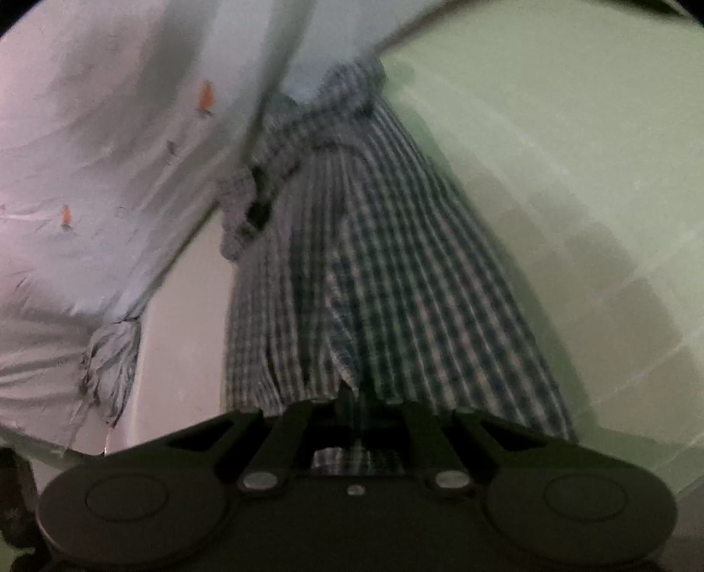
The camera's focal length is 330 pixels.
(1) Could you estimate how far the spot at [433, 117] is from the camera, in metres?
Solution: 0.292
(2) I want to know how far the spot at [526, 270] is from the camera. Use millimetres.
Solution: 174
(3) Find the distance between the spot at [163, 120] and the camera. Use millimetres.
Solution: 411
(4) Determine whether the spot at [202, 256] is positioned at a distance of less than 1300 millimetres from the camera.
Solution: yes
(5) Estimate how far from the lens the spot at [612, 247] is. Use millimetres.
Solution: 141
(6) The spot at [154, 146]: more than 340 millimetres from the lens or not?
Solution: yes
